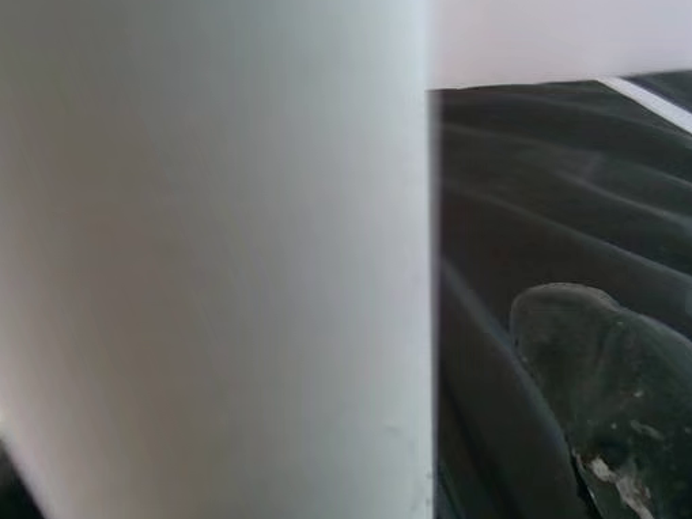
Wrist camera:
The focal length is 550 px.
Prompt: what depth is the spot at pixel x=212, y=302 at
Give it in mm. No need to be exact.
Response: 48 millimeters

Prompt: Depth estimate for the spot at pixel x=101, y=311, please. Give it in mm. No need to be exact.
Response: 46 millimeters

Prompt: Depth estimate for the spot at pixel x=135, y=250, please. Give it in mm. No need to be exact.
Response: 45 millimeters

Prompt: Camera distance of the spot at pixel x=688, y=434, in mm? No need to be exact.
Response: 61 millimeters

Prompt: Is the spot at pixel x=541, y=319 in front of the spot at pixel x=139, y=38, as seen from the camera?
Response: nope

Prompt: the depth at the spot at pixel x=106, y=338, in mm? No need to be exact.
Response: 46 millimeters

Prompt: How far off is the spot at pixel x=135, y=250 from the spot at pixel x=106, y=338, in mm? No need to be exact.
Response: 8 millimeters

